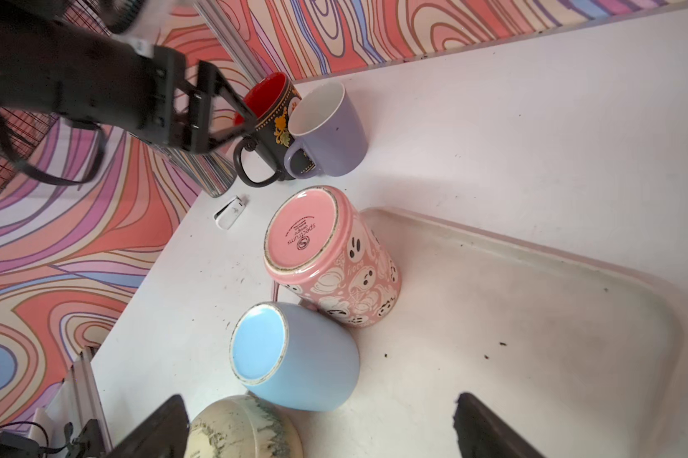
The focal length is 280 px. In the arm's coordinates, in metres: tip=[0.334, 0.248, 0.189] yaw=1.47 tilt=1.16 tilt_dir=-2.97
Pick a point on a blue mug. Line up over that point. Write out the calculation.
Blue mug: pixel (294, 358)
Going straight down, the gripper lands at: (428, 437)
Offset right in the image ~ -0.063 m
Offset up in the image ~ 0.043 m
Image right, in the arm's axes = (cos(yaw), sin(yaw)) = (cos(1.47), sin(1.47)) = (0.101, 0.995)
Image up, in the arm's axes = (-sin(yaw), cos(yaw)) = (-0.995, 0.101)
Move = offset right * image right + offset up * image up = -0.063 * (0.101, 0.995) + 0.043 * (-0.995, 0.101) = (-0.049, -0.058) m
Target = tip + move = (0.334, 0.248) + (-0.049, -0.058) = (0.285, 0.190) m
Length of the move = sqrt((-0.049)**2 + (-0.058)**2) = 0.076 m
Lined up before moving (within 0.02 m)? 0.076 >= 0.02, so no
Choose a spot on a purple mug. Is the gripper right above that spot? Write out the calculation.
Purple mug: pixel (325, 127)
Going straight down, the gripper lands at: (428, 437)
Offset right in the image ~ -0.035 m
Offset up in the image ~ 0.297 m
Image right, in the arm's axes = (cos(yaw), sin(yaw)) = (cos(1.47), sin(1.47)) = (0.101, 0.995)
Image up, in the arm's axes = (-sin(yaw), cos(yaw)) = (-0.995, 0.101)
Move = offset right * image right + offset up * image up = -0.035 * (0.101, 0.995) + 0.297 * (-0.995, 0.101) = (-0.299, -0.005) m
Target = tip + move = (0.334, 0.248) + (-0.299, -0.005) = (0.035, 0.243) m
Length of the move = sqrt((-0.299)**2 + (-0.005)**2) = 0.299 m
Lined up (within 0.02 m)? 0.299 >= 0.02, so no
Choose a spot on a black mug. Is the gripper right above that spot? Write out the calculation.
Black mug: pixel (275, 141)
Going straight down, the gripper lands at: (428, 437)
Offset right in the image ~ -0.121 m
Offset up in the image ~ 0.343 m
Image right, in the arm's axes = (cos(yaw), sin(yaw)) = (cos(1.47), sin(1.47)) = (0.101, 0.995)
Image up, in the arm's axes = (-sin(yaw), cos(yaw)) = (-0.995, 0.101)
Move = offset right * image right + offset up * image up = -0.121 * (0.101, 0.995) + 0.343 * (-0.995, 0.101) = (-0.354, -0.086) m
Target = tip + move = (0.334, 0.248) + (-0.354, -0.086) = (-0.020, 0.162) m
Length of the move = sqrt((-0.354)**2 + (-0.086)**2) = 0.364 m
Lined up (within 0.02 m)? 0.364 >= 0.02, so no
